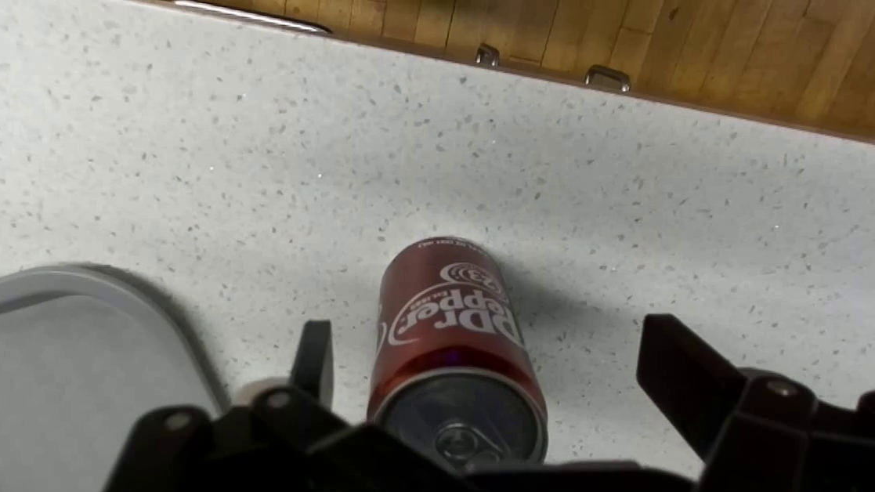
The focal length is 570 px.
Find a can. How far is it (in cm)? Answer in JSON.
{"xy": [455, 392], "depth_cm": 16.7}
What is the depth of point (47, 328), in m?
0.285
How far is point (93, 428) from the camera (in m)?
0.310
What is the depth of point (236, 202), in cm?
25.5
